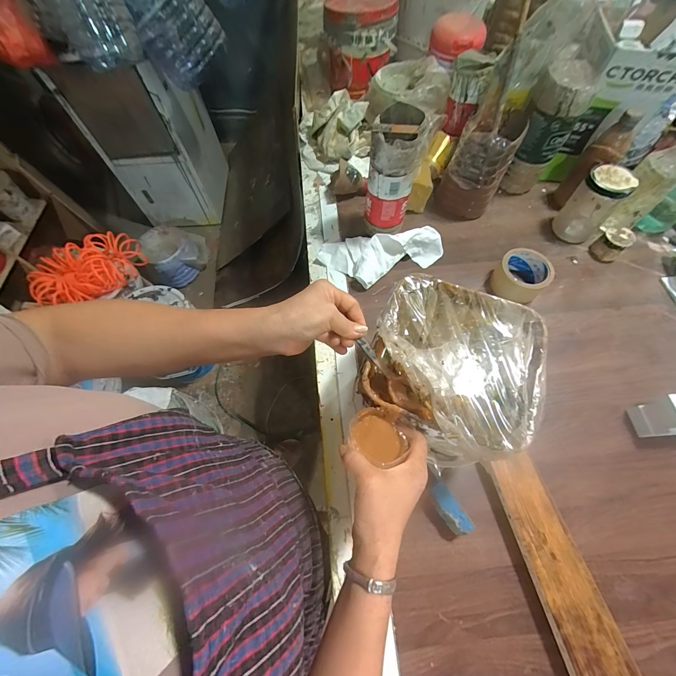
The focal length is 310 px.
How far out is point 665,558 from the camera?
0.439m

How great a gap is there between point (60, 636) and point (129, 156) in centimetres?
194.6

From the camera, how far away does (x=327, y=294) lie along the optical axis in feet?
1.155

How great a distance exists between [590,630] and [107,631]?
1.724 ft

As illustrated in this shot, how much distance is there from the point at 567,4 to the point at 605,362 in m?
0.611

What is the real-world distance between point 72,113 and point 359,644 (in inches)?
81.11

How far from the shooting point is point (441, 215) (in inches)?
29.05

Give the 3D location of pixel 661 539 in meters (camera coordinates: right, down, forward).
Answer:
(0.473, 0.295, 0.449)

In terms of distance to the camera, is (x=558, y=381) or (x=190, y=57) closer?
(x=558, y=381)

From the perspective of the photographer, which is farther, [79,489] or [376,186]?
[376,186]

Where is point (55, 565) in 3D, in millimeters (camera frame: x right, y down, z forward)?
(-148, 119, 161)

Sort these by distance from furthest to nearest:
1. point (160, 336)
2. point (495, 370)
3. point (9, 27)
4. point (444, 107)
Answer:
1. point (9, 27)
2. point (444, 107)
3. point (495, 370)
4. point (160, 336)

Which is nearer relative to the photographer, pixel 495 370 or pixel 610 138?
pixel 495 370

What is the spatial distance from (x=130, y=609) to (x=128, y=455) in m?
0.087

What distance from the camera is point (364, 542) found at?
0.921 feet

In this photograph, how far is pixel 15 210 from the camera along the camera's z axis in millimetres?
1380

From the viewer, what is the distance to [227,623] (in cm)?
16.3

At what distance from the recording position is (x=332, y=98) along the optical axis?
28.78 inches

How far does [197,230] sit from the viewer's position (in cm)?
192.6

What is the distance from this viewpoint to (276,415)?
57.05 inches

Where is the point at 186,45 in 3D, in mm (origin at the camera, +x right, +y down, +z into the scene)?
(-464, -895, 940)

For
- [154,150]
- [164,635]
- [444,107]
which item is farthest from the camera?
[154,150]

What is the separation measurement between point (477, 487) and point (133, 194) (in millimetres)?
2165
